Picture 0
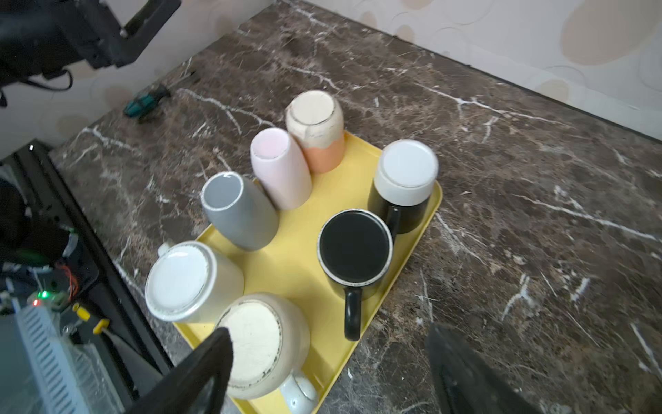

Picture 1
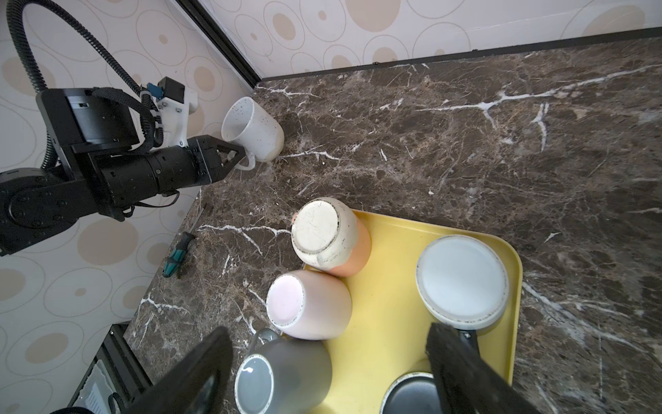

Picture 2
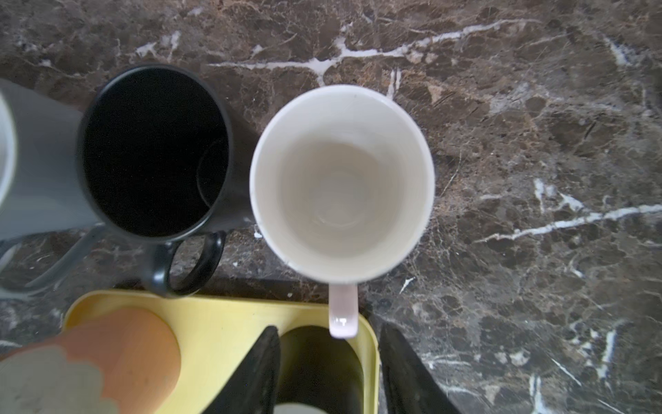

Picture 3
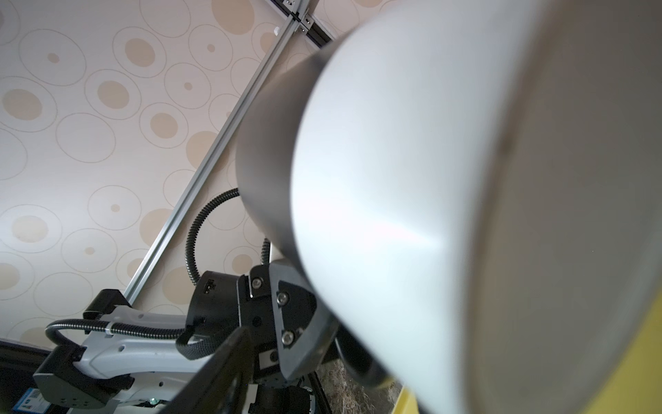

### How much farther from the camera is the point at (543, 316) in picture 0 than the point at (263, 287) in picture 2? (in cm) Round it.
8

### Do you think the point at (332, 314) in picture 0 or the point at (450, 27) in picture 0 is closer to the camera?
point at (332, 314) in picture 0

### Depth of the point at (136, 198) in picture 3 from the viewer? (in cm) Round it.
58

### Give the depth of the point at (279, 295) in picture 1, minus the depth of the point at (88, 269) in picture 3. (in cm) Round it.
-30

